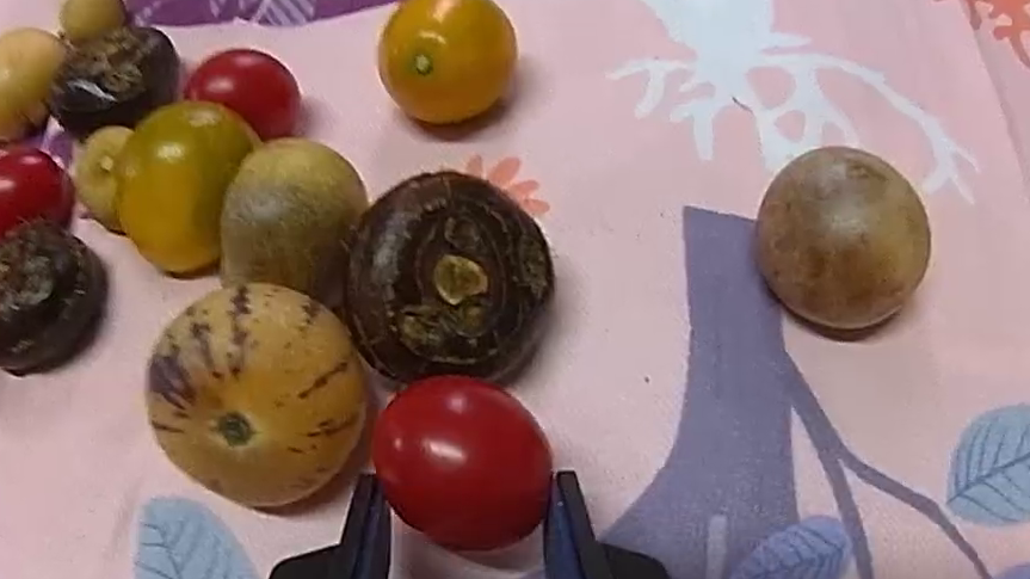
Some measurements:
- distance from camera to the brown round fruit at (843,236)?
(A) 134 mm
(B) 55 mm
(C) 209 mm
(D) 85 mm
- (A) 134 mm
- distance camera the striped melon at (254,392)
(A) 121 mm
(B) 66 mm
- (A) 121 mm
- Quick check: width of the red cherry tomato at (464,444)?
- 27 mm
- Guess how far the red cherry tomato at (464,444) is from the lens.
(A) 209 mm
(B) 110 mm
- (B) 110 mm
